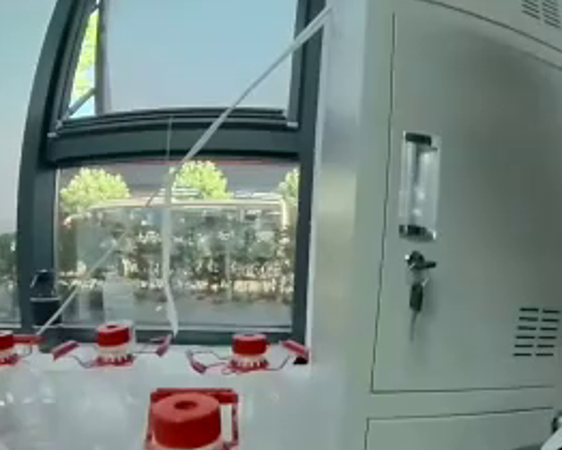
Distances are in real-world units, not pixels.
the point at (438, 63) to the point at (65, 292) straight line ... 142.1 centimeters
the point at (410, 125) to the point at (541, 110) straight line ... 19.0 centimeters
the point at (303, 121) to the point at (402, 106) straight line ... 83.3 centimeters
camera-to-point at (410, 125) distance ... 33.8 centimeters
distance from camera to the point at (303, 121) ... 114.2 centimeters
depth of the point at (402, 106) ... 34.1 centimeters
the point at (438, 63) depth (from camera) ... 34.7 centimeters
